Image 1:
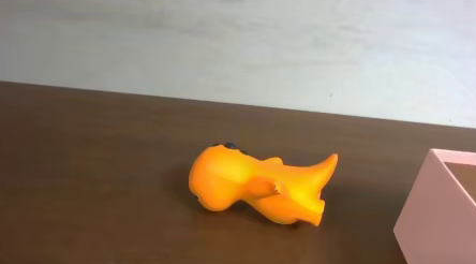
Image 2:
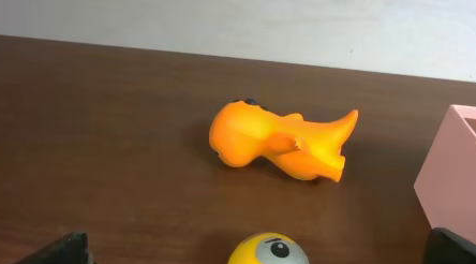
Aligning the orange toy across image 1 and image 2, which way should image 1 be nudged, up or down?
Up
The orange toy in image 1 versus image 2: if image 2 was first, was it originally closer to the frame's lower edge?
No
